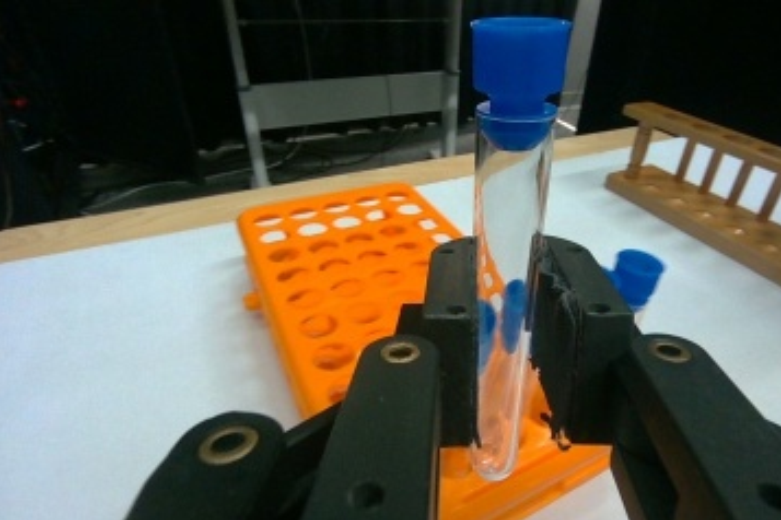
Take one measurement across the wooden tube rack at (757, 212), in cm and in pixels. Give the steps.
Physical size ≈ 8.9 cm
Endpoints: (741, 260), (780, 149)
Size in pixels = √((780 - 741)² + (260 - 149)²) = 118 px
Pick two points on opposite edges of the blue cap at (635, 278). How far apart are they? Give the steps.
Physical size ≈ 1.5 cm
Endpoints: (615, 268), (654, 288)
Size in pixels = √((654 - 615)² + (288 - 268)²) = 44 px
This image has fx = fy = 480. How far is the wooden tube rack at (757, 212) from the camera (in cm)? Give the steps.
Distance = focal length × physical size / size in pixels = 480 × 8.9 / 118 = 36.2 cm
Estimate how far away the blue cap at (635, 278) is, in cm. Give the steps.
Distance = focal length × physical size / size in pixels = 480 × 1.5 / 44 = 16.4 cm
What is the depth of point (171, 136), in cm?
147.2
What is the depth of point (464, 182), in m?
0.481
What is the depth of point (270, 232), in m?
0.295
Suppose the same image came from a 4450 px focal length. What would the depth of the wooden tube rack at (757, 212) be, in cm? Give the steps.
Distance = focal length × physical size / size in pixels = 4450 × 8.9 / 118 = 335.6 cm
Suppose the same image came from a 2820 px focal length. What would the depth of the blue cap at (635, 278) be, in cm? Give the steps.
Distance = focal length × physical size / size in pixels = 2820 × 1.5 / 44 = 96.1 cm
